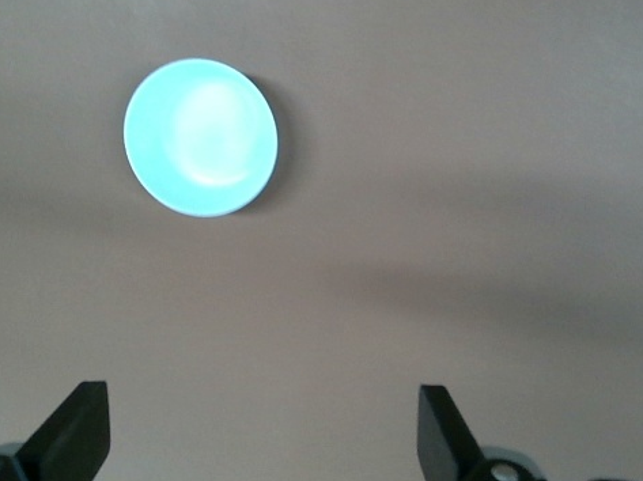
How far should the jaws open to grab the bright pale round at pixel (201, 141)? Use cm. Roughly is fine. 12 cm
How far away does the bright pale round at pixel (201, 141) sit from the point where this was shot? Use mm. 440 mm
